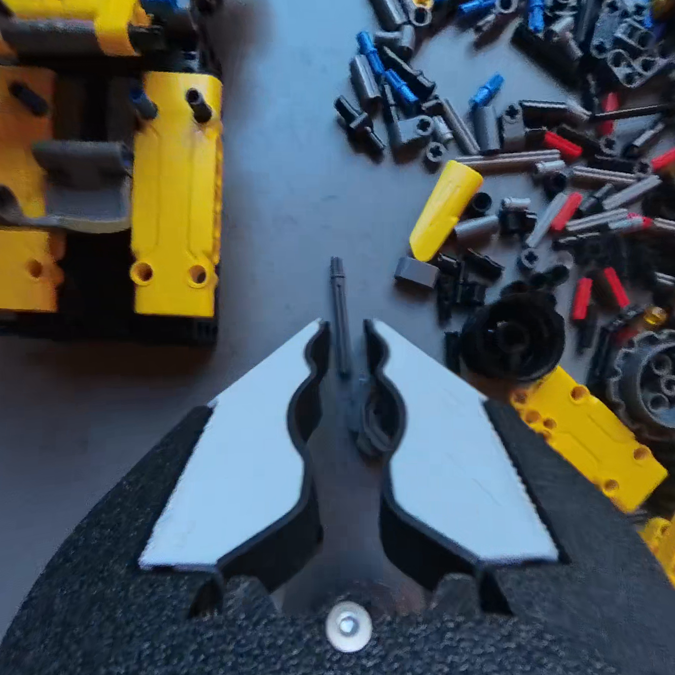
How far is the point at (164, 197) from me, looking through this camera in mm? 128 millimetres
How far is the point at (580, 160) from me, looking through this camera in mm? 159 millimetres
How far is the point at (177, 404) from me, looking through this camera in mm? 156 millimetres
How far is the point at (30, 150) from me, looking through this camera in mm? 130 millimetres
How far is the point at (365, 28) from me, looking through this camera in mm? 164 millimetres
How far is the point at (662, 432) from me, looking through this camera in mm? 141 millimetres
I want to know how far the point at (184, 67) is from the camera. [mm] 134 millimetres
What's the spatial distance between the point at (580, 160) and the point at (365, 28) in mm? 96 millimetres
